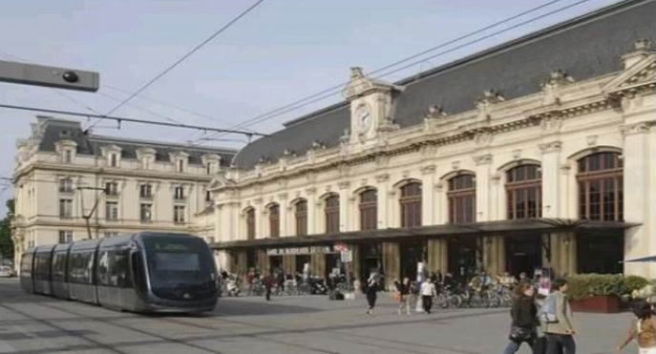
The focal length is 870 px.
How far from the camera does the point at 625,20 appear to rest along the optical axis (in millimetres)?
40625

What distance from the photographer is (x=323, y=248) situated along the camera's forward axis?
56312mm

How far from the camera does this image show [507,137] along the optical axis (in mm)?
44531

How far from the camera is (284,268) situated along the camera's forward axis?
67.5m

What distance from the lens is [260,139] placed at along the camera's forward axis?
79.6 m

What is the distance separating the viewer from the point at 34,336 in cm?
2133

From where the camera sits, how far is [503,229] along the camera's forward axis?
3950 centimetres

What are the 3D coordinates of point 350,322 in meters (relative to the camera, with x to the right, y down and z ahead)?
(0.72, 4.56, 27.33)

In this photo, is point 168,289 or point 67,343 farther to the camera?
point 168,289

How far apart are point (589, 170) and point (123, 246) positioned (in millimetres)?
21982

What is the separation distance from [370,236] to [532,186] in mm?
10610

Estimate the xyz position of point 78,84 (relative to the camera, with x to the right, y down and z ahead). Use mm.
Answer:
(-4537, -1686, 15828)

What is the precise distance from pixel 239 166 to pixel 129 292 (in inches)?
1956

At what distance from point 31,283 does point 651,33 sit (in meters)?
34.3

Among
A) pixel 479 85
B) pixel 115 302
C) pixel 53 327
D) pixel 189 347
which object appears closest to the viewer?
pixel 189 347

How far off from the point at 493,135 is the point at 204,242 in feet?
68.3

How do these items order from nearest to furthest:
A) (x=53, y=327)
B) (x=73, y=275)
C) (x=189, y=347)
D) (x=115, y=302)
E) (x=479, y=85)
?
1. (x=189, y=347)
2. (x=53, y=327)
3. (x=115, y=302)
4. (x=73, y=275)
5. (x=479, y=85)

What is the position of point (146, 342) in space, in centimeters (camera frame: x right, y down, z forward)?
(-413, 376, 1981)

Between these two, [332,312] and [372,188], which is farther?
[372,188]

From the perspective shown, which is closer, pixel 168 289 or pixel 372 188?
pixel 168 289

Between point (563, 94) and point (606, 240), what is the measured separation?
7021 millimetres

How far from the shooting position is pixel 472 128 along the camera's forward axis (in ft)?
152

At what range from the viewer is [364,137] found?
5725 centimetres
